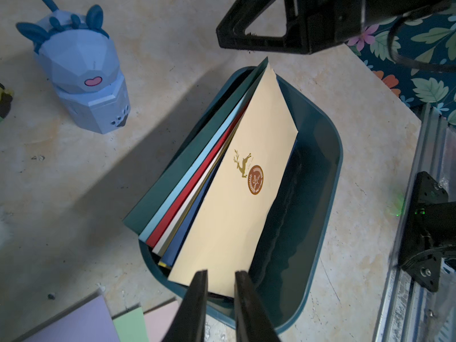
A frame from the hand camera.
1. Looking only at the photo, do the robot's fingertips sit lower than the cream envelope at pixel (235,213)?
yes
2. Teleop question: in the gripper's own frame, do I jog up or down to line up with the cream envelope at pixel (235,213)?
down
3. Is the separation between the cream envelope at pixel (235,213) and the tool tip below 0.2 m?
yes
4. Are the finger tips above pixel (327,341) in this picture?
yes
